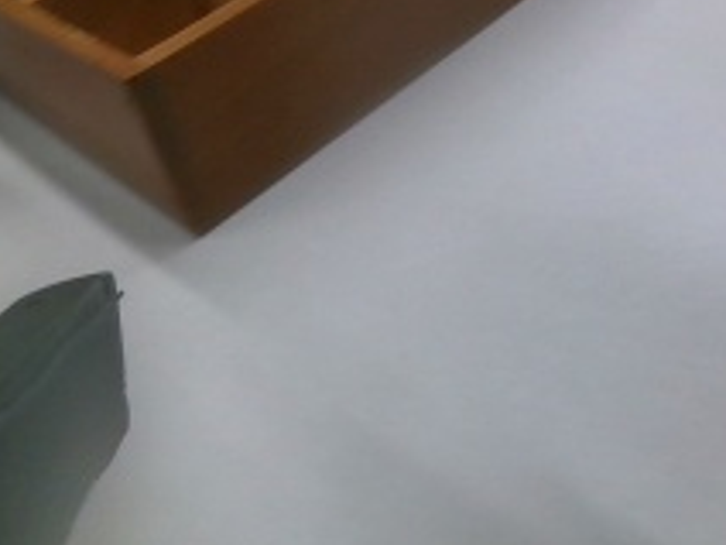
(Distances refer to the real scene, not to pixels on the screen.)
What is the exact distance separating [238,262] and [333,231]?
2.6cm

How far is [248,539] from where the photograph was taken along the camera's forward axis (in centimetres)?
14.3

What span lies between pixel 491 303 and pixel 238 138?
0.079 metres

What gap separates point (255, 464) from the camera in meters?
0.153

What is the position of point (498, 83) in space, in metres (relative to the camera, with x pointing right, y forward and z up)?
(0.042, 0.227, 0.058)

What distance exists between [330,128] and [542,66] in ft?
0.228

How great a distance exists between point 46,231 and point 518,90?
0.479ft

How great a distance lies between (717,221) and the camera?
17.4 centimetres

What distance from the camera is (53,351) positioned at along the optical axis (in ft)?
0.251

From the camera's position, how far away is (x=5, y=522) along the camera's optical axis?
6.6cm

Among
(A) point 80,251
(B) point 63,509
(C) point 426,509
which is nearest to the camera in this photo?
(B) point 63,509

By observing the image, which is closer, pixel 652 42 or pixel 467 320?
pixel 467 320

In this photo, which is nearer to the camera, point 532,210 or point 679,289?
point 679,289

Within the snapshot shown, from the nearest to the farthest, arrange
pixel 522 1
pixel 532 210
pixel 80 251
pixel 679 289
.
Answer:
1. pixel 679 289
2. pixel 532 210
3. pixel 80 251
4. pixel 522 1

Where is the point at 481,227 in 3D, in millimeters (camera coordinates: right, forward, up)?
(30, 187, 11)

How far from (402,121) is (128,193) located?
8.5 cm

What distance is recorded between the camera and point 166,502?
151 millimetres

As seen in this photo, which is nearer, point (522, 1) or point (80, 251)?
point (80, 251)

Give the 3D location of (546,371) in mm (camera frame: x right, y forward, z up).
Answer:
(38, 155, -21)

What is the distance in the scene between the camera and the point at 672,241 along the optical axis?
17.2 cm

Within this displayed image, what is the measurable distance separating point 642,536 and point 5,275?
17.3 cm

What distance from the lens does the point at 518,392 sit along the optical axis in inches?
6.05

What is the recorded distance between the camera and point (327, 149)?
0.221m
